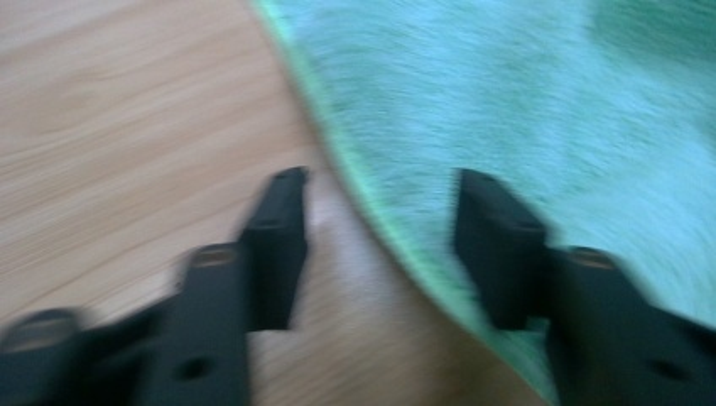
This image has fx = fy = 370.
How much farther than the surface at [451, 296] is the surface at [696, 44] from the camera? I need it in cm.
3.6 cm.
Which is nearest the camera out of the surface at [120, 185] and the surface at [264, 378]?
The surface at [264, 378].
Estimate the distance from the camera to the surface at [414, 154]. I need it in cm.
12.6 cm.
